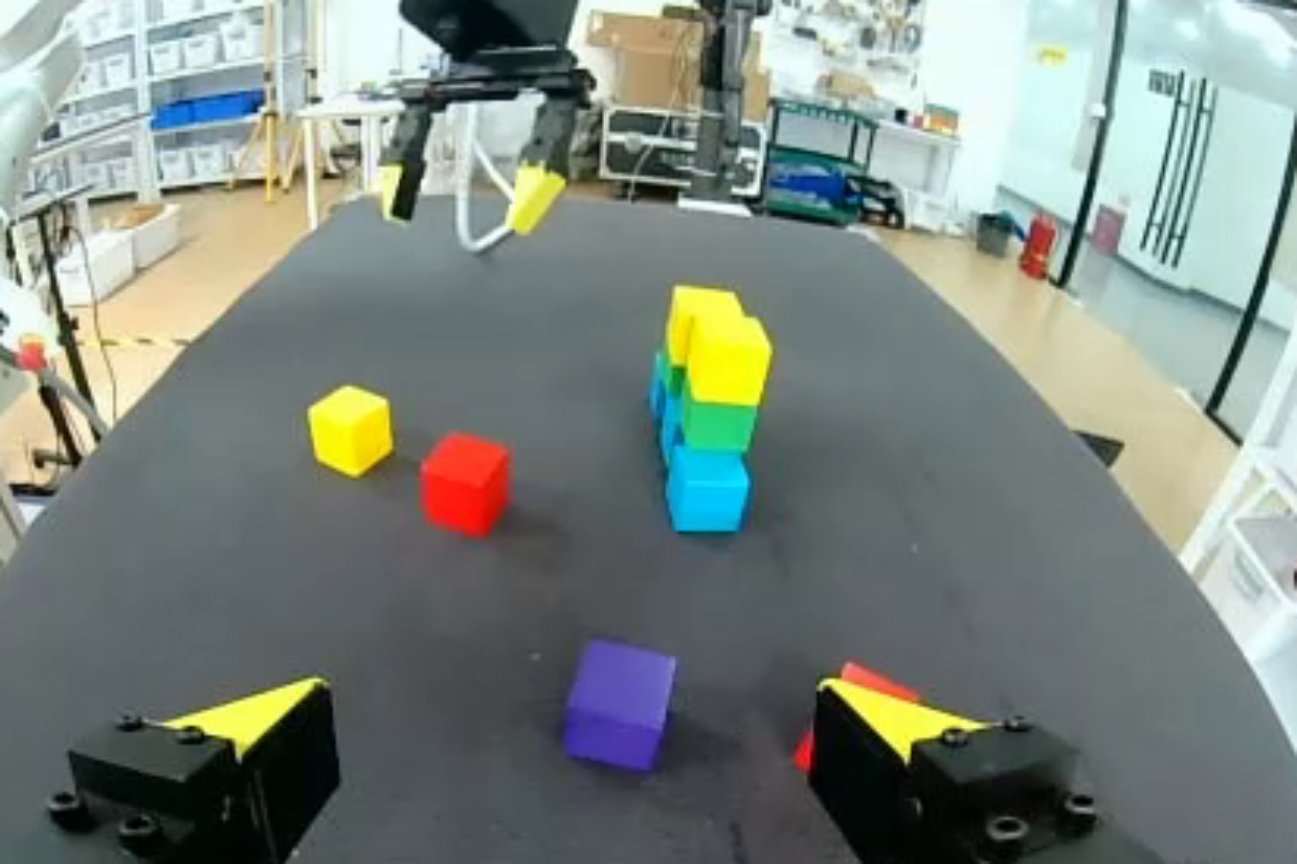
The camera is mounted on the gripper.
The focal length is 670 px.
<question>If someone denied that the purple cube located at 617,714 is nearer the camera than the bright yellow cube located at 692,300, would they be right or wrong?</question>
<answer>wrong</answer>
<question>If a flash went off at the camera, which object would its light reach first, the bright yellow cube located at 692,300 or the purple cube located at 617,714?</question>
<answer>the purple cube</answer>
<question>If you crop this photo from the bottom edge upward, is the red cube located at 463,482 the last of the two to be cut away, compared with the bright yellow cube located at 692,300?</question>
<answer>no</answer>
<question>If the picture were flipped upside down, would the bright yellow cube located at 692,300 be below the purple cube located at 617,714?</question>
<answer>yes</answer>
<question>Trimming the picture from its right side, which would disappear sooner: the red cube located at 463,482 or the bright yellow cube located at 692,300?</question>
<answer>the bright yellow cube</answer>
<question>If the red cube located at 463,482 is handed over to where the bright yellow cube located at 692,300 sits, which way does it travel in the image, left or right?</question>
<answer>right</answer>
